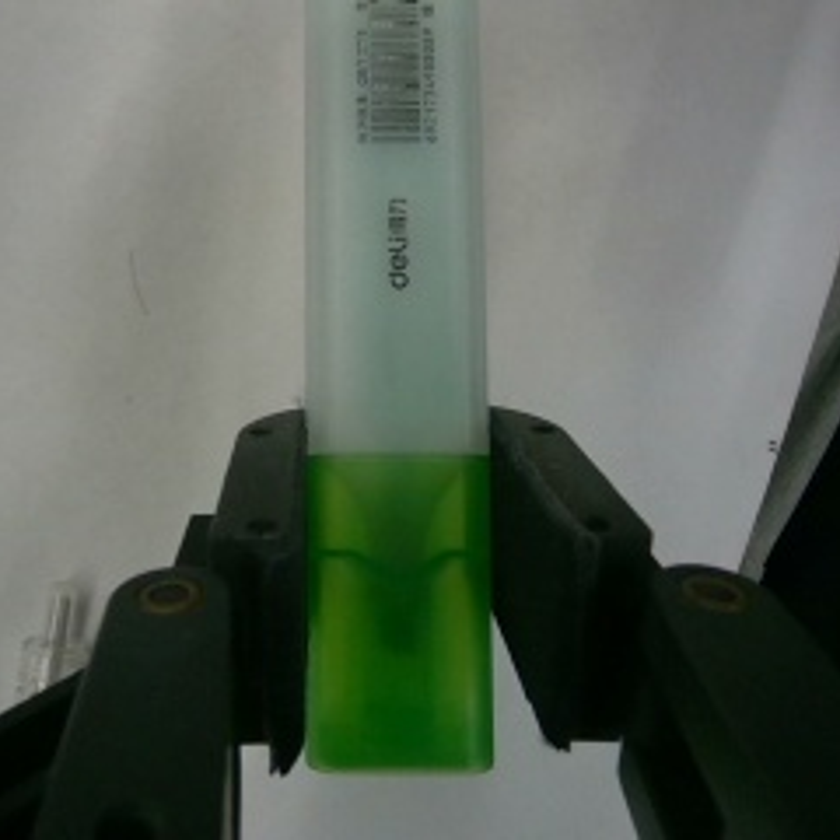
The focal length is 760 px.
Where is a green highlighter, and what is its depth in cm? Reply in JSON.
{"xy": [397, 355], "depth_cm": 8.2}
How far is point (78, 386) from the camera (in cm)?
16.2
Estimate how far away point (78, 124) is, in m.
0.168
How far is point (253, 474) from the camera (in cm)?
8.3
